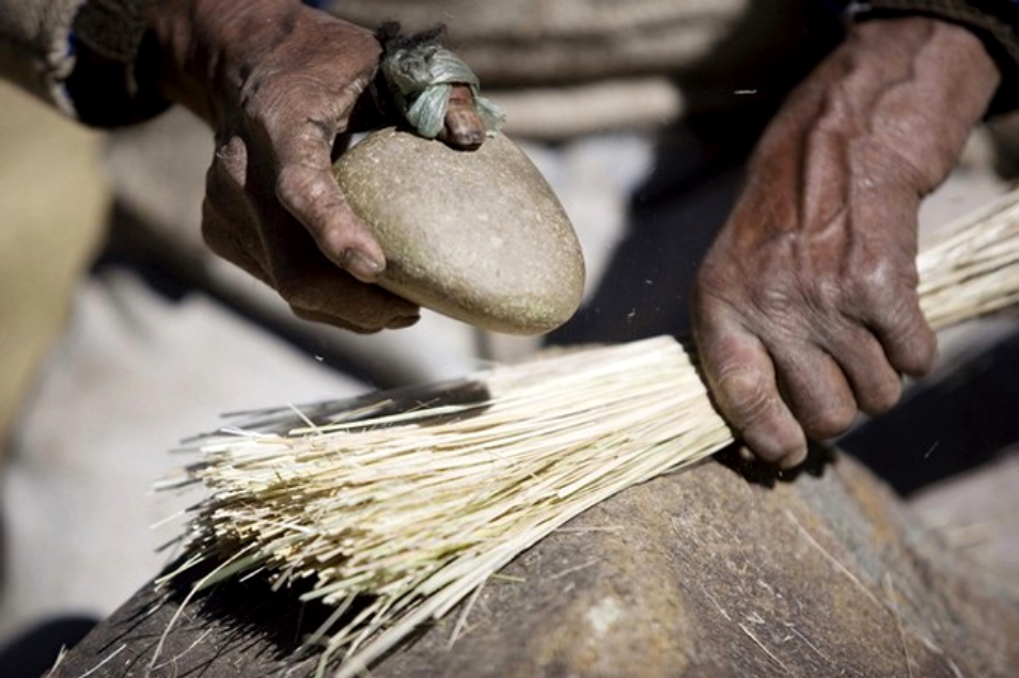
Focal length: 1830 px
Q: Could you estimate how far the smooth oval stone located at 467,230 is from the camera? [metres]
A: About 0.761 m from the camera.
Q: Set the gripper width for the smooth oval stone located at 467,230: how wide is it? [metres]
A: roughly 0.077 m
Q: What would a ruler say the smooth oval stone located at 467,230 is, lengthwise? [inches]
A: Somewhere around 4.5 in.
